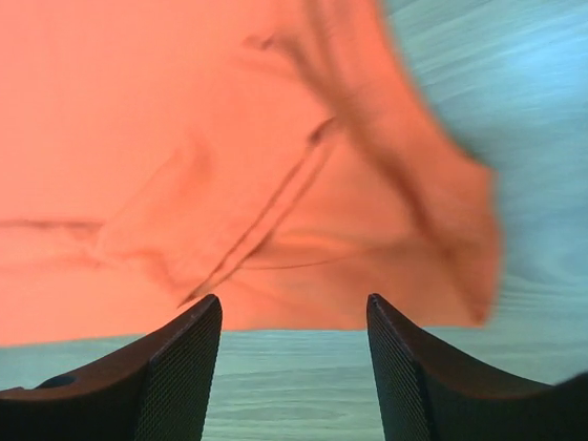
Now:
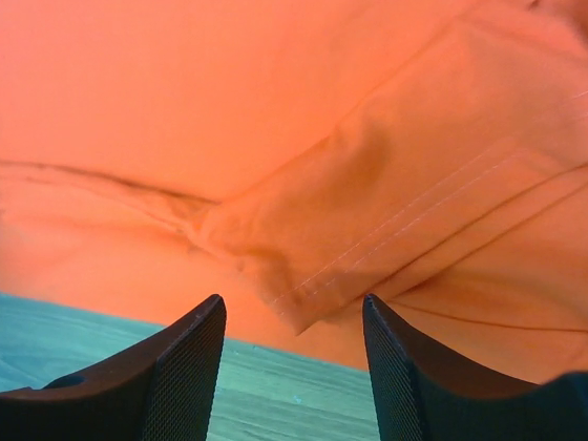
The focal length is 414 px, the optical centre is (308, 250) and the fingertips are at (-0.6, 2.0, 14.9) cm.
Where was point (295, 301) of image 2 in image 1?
[172, 284]
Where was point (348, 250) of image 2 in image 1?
[202, 236]
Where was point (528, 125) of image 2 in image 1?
[284, 121]
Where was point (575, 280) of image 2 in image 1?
[344, 220]
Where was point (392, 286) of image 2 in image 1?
[236, 254]
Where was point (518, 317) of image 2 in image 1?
[320, 255]
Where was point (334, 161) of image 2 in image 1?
[179, 173]
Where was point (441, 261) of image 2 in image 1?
[264, 229]
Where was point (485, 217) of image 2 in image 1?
[283, 190]
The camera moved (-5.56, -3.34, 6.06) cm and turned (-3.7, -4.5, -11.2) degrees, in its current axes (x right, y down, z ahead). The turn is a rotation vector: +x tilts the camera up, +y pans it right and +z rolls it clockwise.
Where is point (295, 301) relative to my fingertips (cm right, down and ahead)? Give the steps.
Same point in image 1: (172, 284)
Lens distortion: small
Corrected for the turn = (172, 284) rotated by (3.7, 4.5, 11.2) degrees = (206, 234)
Disparity in x = 206 - 295 = -89 px
Pixels from centre = 206 - 308 = -102 px
Depth = (focal length * move right - pixels from centre * move ahead) / disparity = (414 * (-5.56) - (-102) * 6.06) / (-89) = (-2301.84 - (-618.12)) / (-89) = -1683.72 / (-89) = 18.9 cm
Right of the camera = (x - centre x) * depth / focal length = (295 - 308) * 18.9 / 414 = -0.6 cm
Down from the camera = (y - centre y) * depth / focal length = (301 - 250) * 18.9 / 414 = 2.3 cm
From the fingertips = (right, down, depth) - fingertips = (-0.6, 2.3, 18.9) - (-0.6, 2.0, 14.9) = (0.0, 0.3, 4.0) cm
Between the fingers? no
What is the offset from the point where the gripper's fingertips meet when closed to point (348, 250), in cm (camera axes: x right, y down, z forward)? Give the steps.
Same point in image 1: (202, 236)
Lens distortion: small
Corrected for the turn = (202, 236) rotated by (3.7, 4.5, 11.2) degrees = (243, 193)
Disparity in x = 243 - 348 = -105 px
Pixels from centre = 243 - 308 = -65 px
Depth = (focal length * move right - pixels from centre * move ahead) / disparity = (414 * (-5.56) - (-65) * 6.06) / (-105) = (-2301.84 - (-393.9)) / (-105) = -1907.94 / (-105) = 18.2 cm
Right of the camera = (x - centre x) * depth / focal length = (348 - 308) * 18.2 / 414 = 1.8 cm
Down from the camera = (y - centre y) * depth / focal length = (250 - 250) * 18.2 / 414 = 0.0 cm
From the fingertips = (right, down, depth) - fingertips = (1.8, 0.0, 18.2) - (-0.6, 2.0, 14.9) = (2.4, -2.0, 3.3) cm
Between the fingers? no
